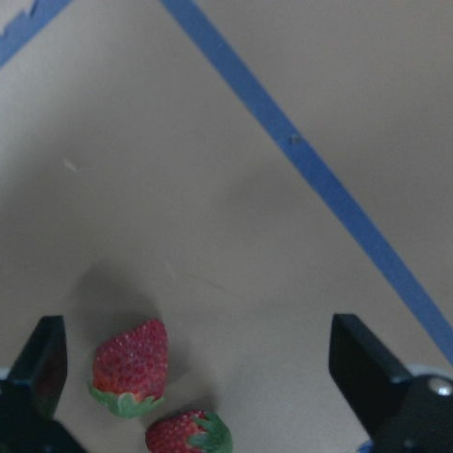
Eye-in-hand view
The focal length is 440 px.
- TCP vertical move in camera frame for the strawberry seen at (130, 362): Down
- the strawberry seen at (130, 362) z-depth: 0.17 m
